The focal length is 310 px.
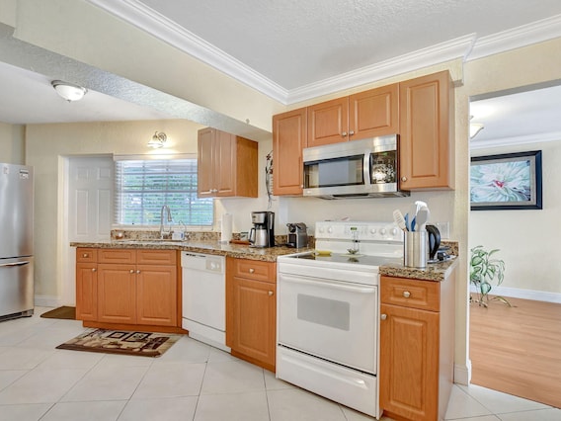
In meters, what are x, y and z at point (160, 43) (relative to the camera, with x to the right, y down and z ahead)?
(-0.81, -1.12, 2.07)

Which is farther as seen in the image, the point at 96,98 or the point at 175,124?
the point at 175,124

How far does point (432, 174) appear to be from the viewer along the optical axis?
2130mm

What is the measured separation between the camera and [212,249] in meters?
2.78

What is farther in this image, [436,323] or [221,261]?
[221,261]

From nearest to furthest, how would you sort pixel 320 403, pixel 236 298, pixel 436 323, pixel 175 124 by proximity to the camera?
pixel 436 323 → pixel 320 403 → pixel 236 298 → pixel 175 124

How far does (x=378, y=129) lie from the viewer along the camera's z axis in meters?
2.37

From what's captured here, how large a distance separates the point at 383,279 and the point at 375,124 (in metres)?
1.22

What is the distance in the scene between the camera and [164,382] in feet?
7.50

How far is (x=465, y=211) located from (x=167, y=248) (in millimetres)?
2730

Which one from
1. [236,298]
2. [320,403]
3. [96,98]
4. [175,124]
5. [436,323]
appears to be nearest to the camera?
[436,323]

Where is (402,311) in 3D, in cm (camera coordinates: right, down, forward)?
(70, 58, 176)

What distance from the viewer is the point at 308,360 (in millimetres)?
2137

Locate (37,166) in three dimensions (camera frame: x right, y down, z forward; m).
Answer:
(-3.37, -0.61, 4.28)

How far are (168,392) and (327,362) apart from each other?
3.73 feet

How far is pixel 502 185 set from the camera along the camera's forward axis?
475 cm

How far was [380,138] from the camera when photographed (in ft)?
7.60

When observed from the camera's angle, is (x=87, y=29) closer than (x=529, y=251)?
Yes

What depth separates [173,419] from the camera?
1872 mm

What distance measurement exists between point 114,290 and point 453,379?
3.24m

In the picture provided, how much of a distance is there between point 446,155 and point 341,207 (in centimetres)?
105

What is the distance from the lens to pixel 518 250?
4.67 m

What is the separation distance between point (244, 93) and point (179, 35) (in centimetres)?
78
